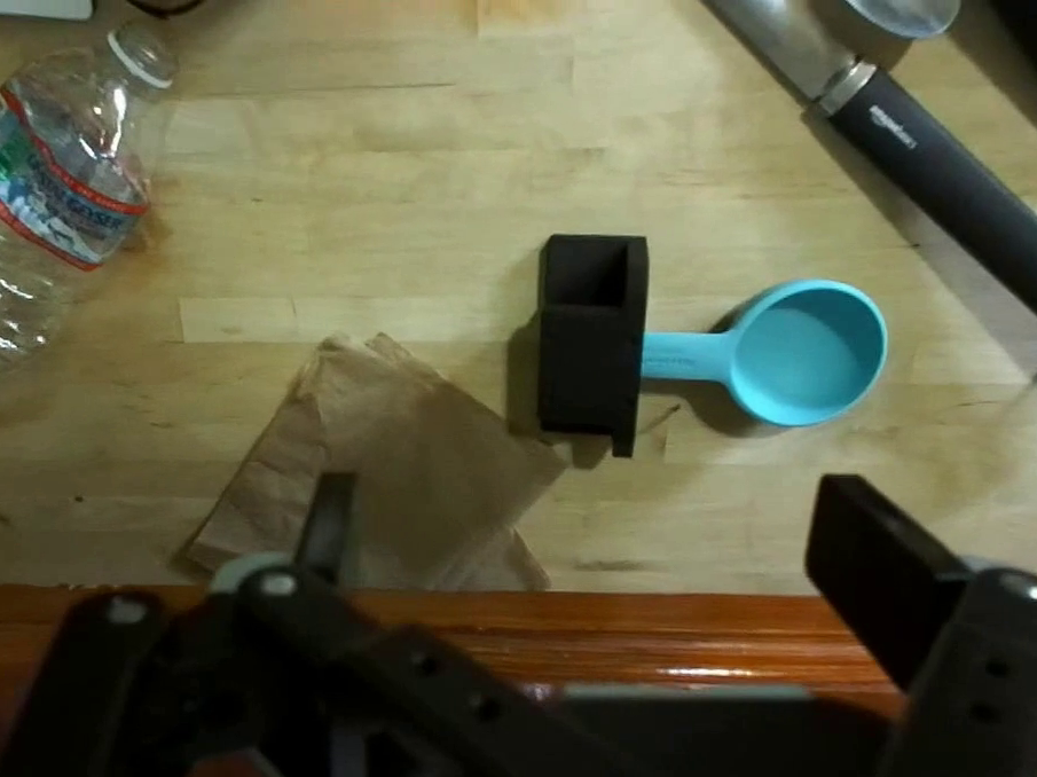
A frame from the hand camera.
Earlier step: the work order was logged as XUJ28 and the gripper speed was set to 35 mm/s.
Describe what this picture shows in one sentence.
A gripper is over a light wooden surface holding a clear plastic bottle, folded brown paper, a black block-like object with an opening, a turquoise scoop and a black-handled utensil.
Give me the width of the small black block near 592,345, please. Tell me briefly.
0.046 m wide.
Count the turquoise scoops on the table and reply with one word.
One
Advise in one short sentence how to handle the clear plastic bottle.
Grip it gently around the body so the thin plastic doesn't crush.
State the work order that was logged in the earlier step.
Work order XUJ28
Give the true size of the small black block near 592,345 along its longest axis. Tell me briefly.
I make the small black block near 592,345 about 0.092 m.
